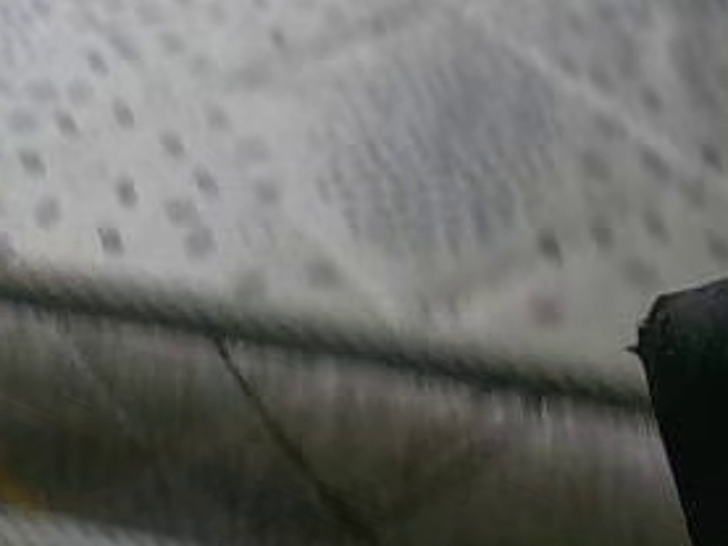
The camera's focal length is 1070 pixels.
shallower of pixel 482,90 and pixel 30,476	pixel 30,476
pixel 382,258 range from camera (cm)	27
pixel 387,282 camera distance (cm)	26
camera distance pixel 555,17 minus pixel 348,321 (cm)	9
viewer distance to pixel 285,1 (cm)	34
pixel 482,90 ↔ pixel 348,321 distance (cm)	10
